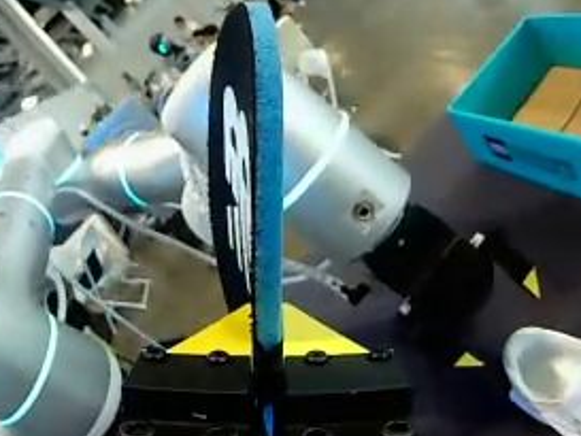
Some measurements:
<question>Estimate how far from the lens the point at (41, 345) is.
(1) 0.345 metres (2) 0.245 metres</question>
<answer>1</answer>
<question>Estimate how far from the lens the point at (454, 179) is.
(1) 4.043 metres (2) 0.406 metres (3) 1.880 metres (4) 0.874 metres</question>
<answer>4</answer>
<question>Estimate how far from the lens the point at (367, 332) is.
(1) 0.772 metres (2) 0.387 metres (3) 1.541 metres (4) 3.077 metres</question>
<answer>1</answer>
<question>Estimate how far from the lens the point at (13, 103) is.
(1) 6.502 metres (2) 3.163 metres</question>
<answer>1</answer>
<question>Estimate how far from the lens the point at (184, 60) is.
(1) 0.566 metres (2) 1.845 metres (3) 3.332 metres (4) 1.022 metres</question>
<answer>3</answer>
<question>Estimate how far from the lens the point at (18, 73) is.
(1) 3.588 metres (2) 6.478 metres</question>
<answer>2</answer>
